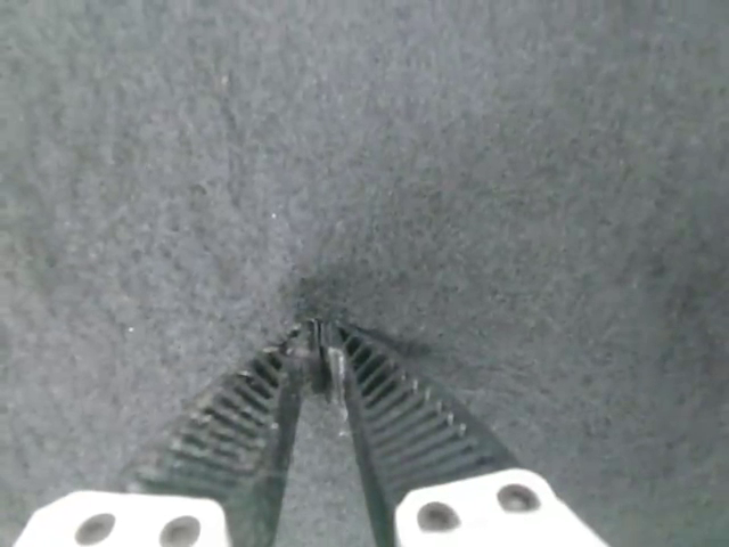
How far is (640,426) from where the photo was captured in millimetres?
145

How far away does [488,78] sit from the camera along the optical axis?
0.380 feet

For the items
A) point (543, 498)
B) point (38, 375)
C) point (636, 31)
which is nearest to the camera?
point (543, 498)

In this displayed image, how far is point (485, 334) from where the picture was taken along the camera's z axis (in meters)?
0.135

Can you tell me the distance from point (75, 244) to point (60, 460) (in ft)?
0.206

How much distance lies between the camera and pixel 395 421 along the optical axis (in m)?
0.093

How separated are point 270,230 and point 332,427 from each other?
2.14 inches

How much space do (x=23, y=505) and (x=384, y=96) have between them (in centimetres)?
14.8

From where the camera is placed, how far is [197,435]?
0.087 metres

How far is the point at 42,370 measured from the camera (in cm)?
13.4

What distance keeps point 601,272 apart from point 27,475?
163 millimetres

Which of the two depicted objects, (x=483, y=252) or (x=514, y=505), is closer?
(x=514, y=505)

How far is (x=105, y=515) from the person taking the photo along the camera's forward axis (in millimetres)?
72

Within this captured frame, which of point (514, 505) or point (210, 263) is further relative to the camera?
point (210, 263)

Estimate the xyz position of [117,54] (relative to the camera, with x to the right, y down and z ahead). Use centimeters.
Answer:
(-5.2, -4.6, 11.2)

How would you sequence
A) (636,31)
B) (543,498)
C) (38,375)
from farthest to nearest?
(38,375) > (636,31) > (543,498)

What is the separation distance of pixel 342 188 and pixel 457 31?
0.042m

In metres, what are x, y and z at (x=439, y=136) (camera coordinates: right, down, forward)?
(0.019, -0.030, 0.119)

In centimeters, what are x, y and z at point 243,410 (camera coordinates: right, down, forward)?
(-2.1, 2.6, 9.4)

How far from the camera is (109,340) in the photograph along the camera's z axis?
0.435ft

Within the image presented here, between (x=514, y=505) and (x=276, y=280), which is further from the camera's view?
(x=276, y=280)

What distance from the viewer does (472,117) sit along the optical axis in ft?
0.388
